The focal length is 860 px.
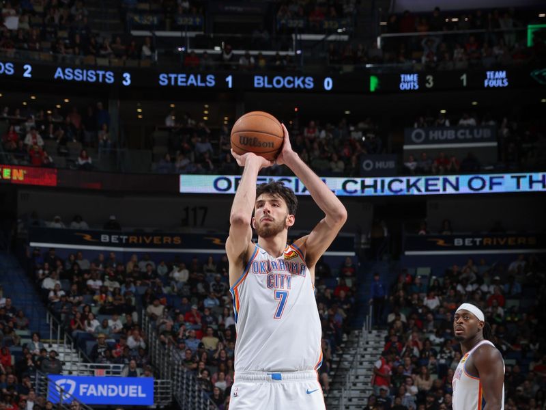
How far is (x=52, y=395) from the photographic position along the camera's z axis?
64.3ft

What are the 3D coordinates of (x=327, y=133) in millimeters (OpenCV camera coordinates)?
(1931, -2507, 30172)

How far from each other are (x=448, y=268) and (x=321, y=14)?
35.0ft

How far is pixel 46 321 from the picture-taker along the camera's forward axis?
77.0 ft

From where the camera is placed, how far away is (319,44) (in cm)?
2970

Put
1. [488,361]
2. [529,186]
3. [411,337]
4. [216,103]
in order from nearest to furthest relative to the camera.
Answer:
[488,361]
[411,337]
[529,186]
[216,103]

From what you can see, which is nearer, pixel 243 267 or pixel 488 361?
pixel 243 267

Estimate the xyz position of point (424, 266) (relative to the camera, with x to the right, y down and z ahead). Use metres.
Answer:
(5.00, 2.02, 28.39)

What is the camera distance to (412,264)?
28.4m

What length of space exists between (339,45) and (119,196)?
950cm

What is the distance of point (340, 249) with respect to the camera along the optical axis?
94.2 feet

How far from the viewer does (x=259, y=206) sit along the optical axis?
18.0ft

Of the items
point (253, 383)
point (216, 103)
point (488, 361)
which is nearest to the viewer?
point (253, 383)

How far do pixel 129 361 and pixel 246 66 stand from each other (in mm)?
12143

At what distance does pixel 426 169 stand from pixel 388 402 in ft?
34.2

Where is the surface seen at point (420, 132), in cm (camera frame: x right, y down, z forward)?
(521, -255, 3039)

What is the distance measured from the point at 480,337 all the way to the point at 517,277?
1898 cm

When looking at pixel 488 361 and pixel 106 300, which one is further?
pixel 106 300

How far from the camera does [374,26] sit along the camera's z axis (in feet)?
103

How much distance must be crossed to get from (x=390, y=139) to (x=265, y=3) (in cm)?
706

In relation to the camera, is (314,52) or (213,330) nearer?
(213,330)

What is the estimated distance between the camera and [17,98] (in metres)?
31.3

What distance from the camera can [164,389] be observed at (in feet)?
69.5
